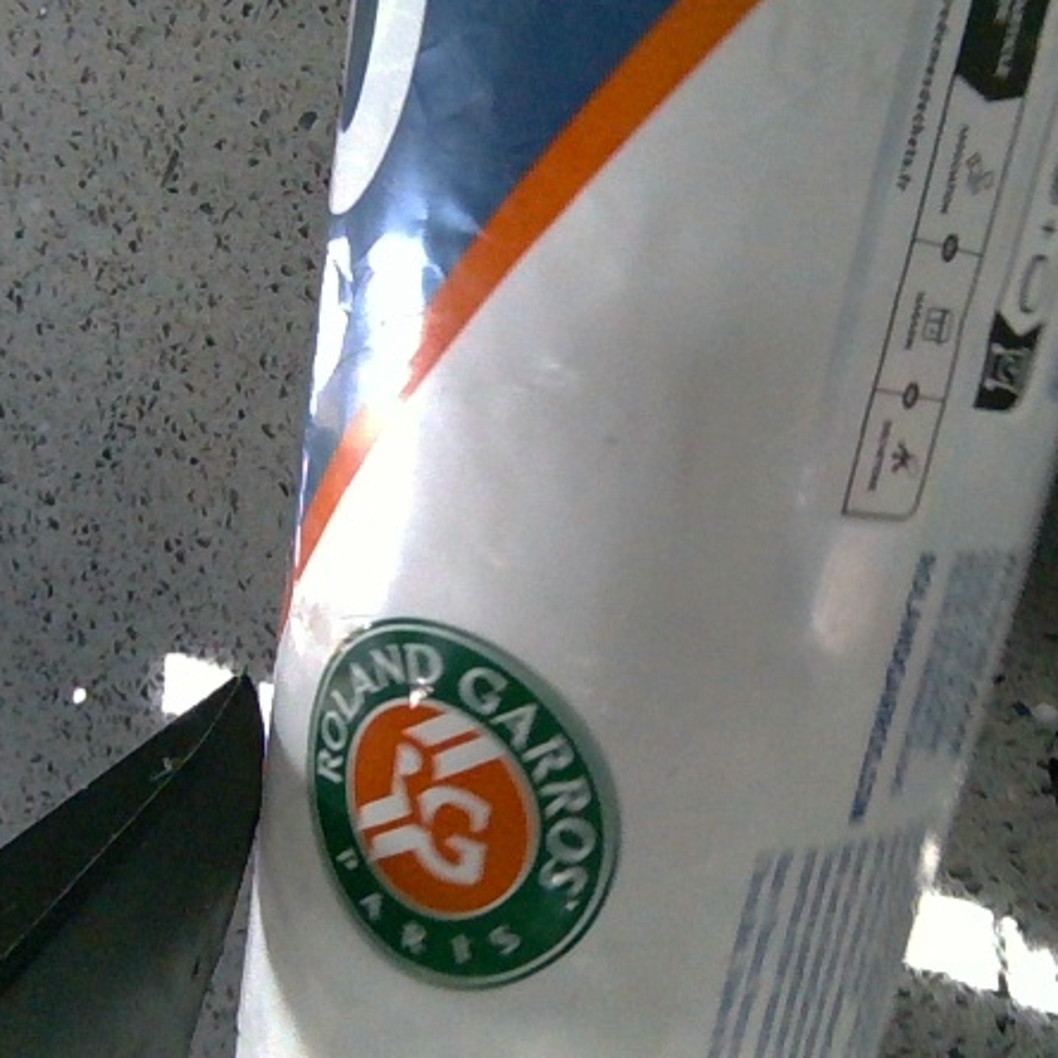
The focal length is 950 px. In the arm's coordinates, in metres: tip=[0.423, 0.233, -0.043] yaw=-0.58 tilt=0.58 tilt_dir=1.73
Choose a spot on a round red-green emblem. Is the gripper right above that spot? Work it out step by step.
Round red-green emblem: pixel (458, 804)
Going straight down, the gripper lands at: (640, 710)
Error right in the picture ~ -0.006 m
Error up in the picture ~ 0.000 m
Picture right, in the arm's axes = (cos(yaw), sin(yaw)) = (cos(-0.58), sin(-0.58)) = (0.836, -0.548)
Picture up, in the arm's axes = (-sin(yaw), cos(yaw)) = (0.548, 0.836)
Move = error right * picture right + error up * picture up = -0.006 * (0.836, -0.548) + 0.000 * (0.548, 0.836) = (-0.005, 0.003) m
New position = tip + move = (0.423, 0.233) + (-0.005, 0.003) = (0.418, 0.236) m
Length of the move = sqrt((-0.005)**2 + 0.003**2) = 0.006 m
Lined up (within 0.02 m)? 0.006 < 0.02, so yes
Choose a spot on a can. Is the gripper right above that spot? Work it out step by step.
Can: pixel (732, 391)
Going straight down, the gripper lands at: (640, 710)
Error right in the picture ~ 0.014 m
Error up in the picture ~ 0.033 m
Picture right, in the arm's axes = (cos(yaw), sin(yaw)) = (cos(-0.58), sin(-0.58)) = (0.836, -0.548)
Picture up, in the arm's axes = (-sin(yaw), cos(yaw)) = (0.548, 0.836)
Move = error right * picture right + error up * picture up = 0.014 * (0.836, -0.548) + 0.033 * (0.548, 0.836) = (0.030, 0.020) m
New position = tip + move = (0.423, 0.233) + (0.030, 0.020) = (0.453, 0.253) m
Length of the move = sqrt(0.030**2 + 0.020**2) = 0.036 m
Lined up (within 0.02 m)? 0.036 >= 0.02, so no
